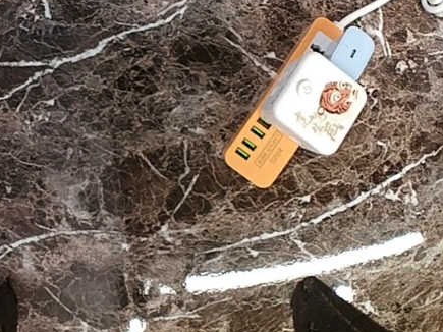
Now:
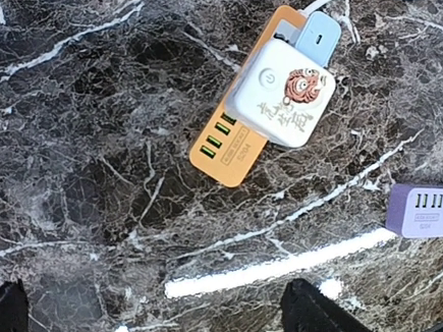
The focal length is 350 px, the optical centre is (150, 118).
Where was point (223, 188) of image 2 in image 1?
[253, 189]
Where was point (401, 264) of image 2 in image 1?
[415, 273]
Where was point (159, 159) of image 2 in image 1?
[195, 157]
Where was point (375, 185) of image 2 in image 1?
[396, 195]
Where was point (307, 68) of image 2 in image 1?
[341, 81]
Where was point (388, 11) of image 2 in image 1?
[419, 27]
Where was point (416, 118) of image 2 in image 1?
[439, 133]
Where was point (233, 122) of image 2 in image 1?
[268, 127]
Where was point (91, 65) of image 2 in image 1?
[134, 64]
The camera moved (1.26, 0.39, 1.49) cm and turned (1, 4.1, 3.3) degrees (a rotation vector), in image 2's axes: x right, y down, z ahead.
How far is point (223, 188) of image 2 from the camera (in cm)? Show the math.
Same point in image 1: (253, 189)
Lens distortion: too large to triangulate
Depth by eye ~ 30.1 cm
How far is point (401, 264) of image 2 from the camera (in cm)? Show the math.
Same point in image 1: (415, 273)
Lens distortion: too large to triangulate
Depth by eye ~ 27.9 cm
